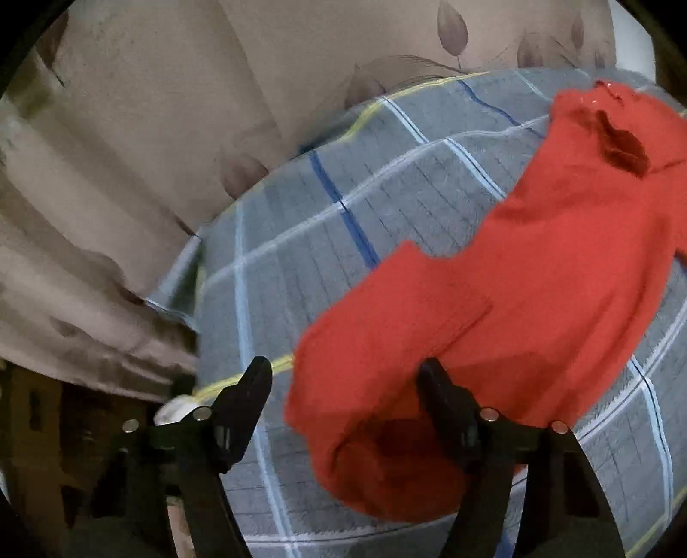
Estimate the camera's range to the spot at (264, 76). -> About 0.189 m.
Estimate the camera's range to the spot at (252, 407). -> About 0.082 m.
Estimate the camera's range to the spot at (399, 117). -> About 0.243 m.
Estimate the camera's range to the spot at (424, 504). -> About 0.086 m.
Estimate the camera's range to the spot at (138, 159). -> About 0.191 m.
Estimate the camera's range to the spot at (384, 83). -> About 0.233 m.
